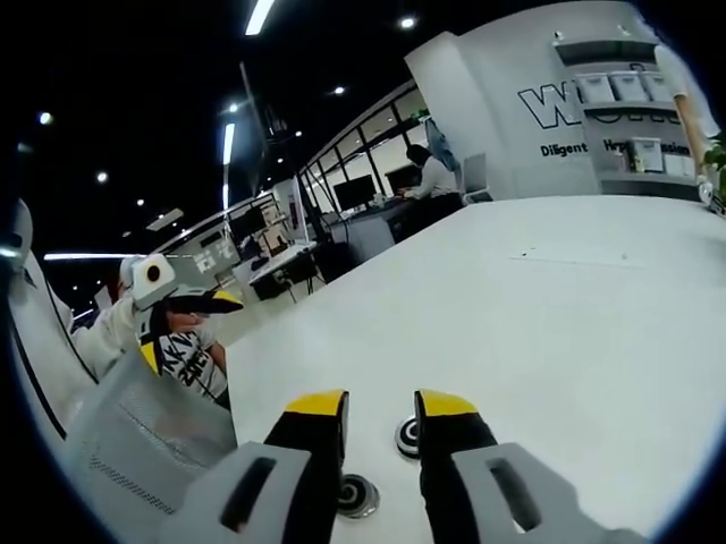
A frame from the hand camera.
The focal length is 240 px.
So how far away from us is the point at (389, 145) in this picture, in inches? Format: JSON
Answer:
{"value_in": 147.1}
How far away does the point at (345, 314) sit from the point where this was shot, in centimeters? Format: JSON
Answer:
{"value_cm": 48.0}
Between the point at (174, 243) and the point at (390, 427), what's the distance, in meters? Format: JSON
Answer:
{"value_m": 6.044}
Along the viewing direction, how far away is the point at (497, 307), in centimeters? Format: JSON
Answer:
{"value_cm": 31.6}
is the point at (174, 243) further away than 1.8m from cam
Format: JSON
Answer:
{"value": true}
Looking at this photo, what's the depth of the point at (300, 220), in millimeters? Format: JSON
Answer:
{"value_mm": 824}
